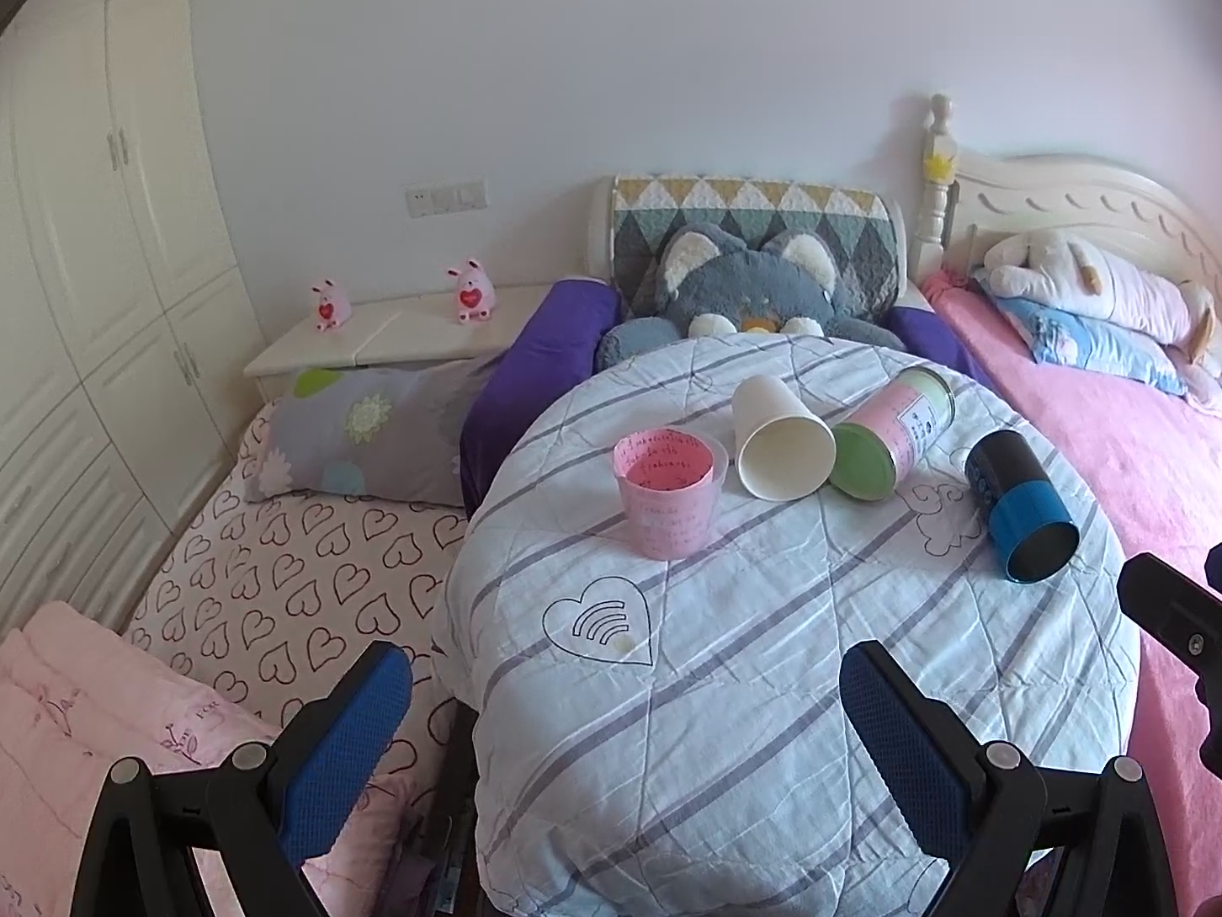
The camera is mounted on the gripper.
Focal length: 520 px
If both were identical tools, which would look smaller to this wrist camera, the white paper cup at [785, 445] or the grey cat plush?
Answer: the grey cat plush
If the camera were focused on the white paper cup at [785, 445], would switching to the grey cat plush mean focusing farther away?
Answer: yes
